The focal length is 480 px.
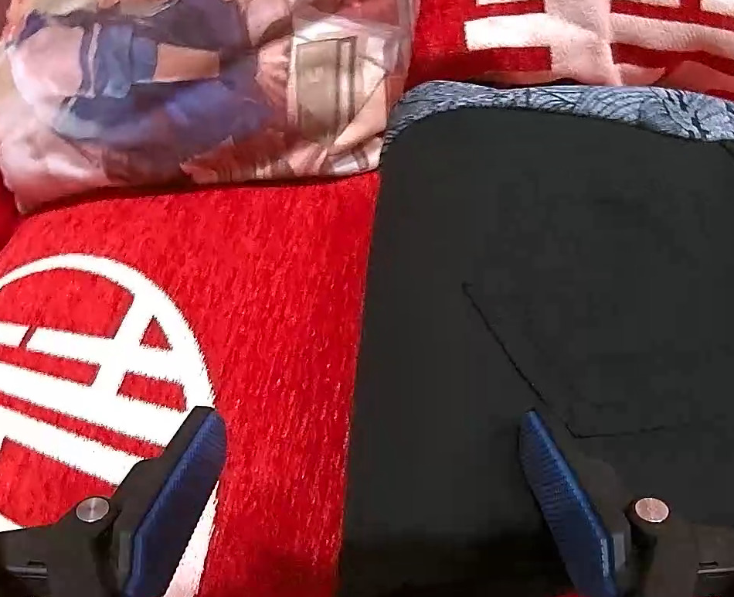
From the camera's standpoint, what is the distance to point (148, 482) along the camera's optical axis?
81mm

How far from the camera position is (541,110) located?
7.11 inches

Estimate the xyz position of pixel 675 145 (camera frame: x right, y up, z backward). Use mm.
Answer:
(134, 66, -169)

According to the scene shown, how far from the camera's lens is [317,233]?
0.259 meters

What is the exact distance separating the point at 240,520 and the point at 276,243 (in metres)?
0.146

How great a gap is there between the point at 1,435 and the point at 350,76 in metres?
0.286

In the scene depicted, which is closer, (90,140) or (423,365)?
(423,365)

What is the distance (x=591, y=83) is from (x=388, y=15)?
0.161m

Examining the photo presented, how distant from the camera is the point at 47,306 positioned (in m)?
0.254

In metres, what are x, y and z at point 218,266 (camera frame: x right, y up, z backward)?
(-0.081, 0.017, -0.252)

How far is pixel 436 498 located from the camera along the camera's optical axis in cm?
10.8

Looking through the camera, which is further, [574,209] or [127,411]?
[127,411]

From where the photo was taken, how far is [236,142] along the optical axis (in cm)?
26.7

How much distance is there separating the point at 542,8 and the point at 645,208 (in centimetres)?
19.4

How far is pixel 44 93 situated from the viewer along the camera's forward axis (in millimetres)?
253

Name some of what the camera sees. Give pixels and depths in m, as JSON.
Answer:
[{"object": "black pants", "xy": [623, 300], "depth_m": 0.131}, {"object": "red sofa cover", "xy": [253, 300], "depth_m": 0.233}]

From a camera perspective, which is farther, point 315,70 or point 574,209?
point 315,70

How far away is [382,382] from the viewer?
0.133m
